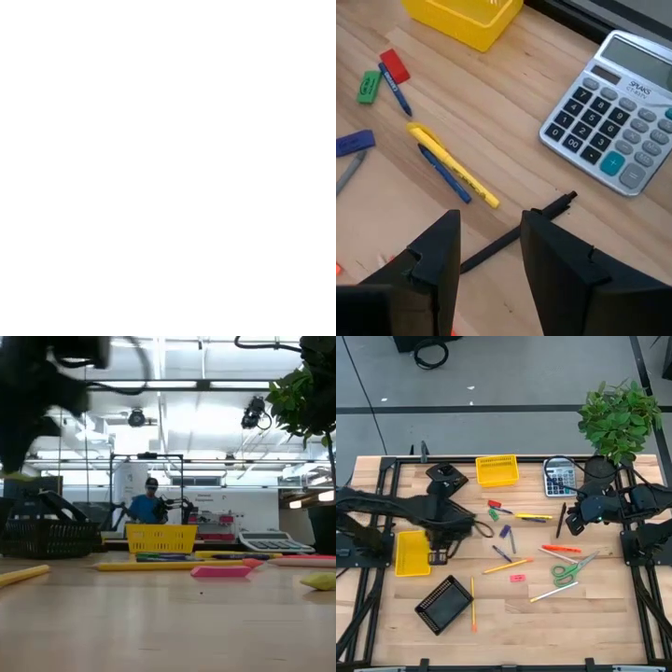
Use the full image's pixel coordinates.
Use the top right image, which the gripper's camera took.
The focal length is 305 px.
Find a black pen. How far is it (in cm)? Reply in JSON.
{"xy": [498, 244], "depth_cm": 29.5}
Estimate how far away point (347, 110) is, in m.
0.369
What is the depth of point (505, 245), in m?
0.295
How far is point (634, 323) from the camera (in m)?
0.048
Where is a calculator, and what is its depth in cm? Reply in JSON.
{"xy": [631, 112], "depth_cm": 31.4}
